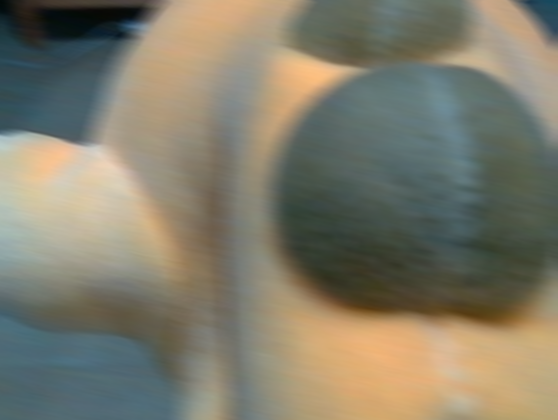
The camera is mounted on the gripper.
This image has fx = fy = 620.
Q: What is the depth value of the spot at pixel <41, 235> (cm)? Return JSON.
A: {"estimate_cm": 12}
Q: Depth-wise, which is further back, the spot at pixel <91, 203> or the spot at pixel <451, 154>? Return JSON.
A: {"estimate": "spot at pixel <91, 203>"}
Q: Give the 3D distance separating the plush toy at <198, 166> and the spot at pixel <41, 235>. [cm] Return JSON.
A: {"estimate_cm": 4}
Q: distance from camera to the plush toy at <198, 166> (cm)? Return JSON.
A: {"estimate_cm": 11}
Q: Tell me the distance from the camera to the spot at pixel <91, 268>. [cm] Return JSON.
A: {"estimate_cm": 12}
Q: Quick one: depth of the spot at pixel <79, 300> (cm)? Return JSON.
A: {"estimate_cm": 12}
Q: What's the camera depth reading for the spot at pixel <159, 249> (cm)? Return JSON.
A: {"estimate_cm": 12}
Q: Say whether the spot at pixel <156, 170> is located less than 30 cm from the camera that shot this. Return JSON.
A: {"estimate": true}
